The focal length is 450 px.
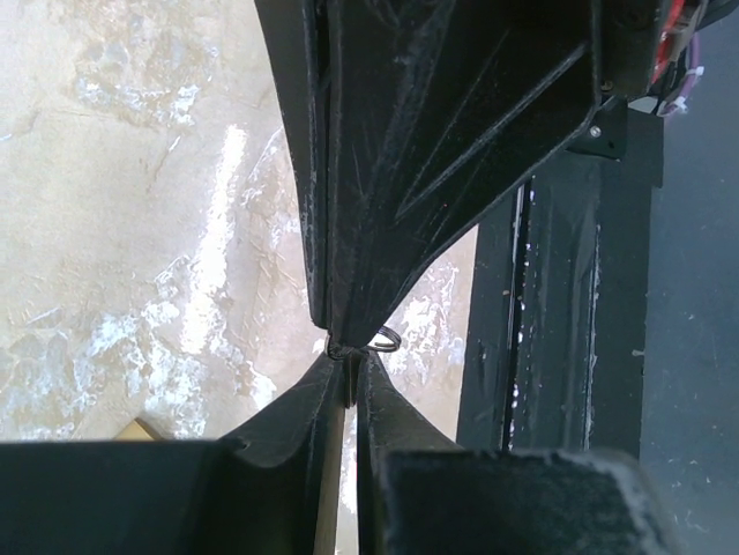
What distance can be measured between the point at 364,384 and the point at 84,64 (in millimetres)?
318

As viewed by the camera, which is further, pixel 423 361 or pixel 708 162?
pixel 708 162

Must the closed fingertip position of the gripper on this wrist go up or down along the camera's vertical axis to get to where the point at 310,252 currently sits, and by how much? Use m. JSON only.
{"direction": "up", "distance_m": 0.031}

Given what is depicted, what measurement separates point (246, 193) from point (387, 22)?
26.8 cm

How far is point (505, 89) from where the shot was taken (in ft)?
0.275

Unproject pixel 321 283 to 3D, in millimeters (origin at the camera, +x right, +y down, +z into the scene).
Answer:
(-13, 1, 102)

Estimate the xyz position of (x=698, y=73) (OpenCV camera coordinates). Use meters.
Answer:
(0.292, -0.189, 0.405)

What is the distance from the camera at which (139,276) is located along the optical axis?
288 millimetres

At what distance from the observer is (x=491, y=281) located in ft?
1.137

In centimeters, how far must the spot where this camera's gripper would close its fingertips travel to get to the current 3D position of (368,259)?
6.2

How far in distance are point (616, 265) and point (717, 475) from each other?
19.1 centimetres

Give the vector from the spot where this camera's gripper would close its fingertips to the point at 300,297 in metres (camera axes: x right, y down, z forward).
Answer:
(-0.044, -0.013, 0.162)

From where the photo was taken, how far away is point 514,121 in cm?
10.1

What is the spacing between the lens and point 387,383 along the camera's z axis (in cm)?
11.0

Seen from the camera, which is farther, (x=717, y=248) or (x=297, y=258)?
(x=717, y=248)

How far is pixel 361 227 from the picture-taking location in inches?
3.35

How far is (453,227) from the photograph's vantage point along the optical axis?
4.22 inches

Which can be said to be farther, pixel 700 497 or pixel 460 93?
pixel 700 497

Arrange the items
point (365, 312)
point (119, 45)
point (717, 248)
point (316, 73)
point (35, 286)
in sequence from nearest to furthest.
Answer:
point (316, 73), point (365, 312), point (35, 286), point (119, 45), point (717, 248)

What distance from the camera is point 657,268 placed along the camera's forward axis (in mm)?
376

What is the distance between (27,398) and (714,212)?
21.36 inches

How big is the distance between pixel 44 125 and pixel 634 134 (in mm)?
450

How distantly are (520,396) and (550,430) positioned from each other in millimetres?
35

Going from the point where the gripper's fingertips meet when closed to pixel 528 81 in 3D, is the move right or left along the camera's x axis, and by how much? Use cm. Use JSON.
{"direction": "right", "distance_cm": 3.6}

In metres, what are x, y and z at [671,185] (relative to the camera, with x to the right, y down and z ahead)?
(0.258, -0.083, 0.390)

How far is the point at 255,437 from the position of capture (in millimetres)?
76

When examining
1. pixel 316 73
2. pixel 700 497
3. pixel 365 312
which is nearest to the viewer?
pixel 316 73
